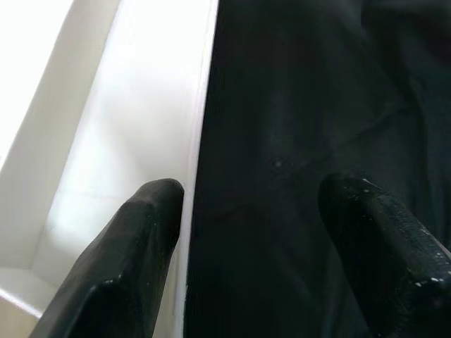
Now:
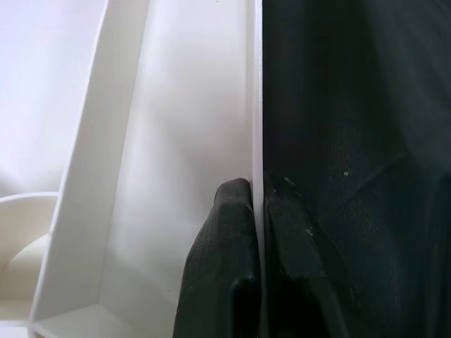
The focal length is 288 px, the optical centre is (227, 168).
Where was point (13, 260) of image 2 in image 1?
out of view
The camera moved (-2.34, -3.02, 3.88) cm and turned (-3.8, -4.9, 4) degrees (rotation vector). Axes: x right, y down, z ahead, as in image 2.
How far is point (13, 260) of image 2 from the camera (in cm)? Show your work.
Same point in image 1: out of view, so can't triangulate
Estimated depth ≈ 11.0 cm
